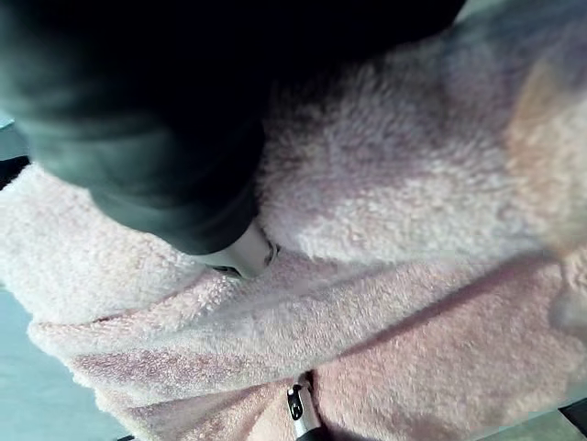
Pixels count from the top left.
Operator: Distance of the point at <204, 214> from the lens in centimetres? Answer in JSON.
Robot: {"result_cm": 8.0}
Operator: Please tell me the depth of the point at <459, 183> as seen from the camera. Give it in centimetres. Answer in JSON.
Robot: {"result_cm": 10.0}
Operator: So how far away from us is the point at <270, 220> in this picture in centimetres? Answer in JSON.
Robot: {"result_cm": 10.7}
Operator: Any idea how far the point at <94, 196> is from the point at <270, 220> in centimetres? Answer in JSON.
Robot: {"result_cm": 5.7}
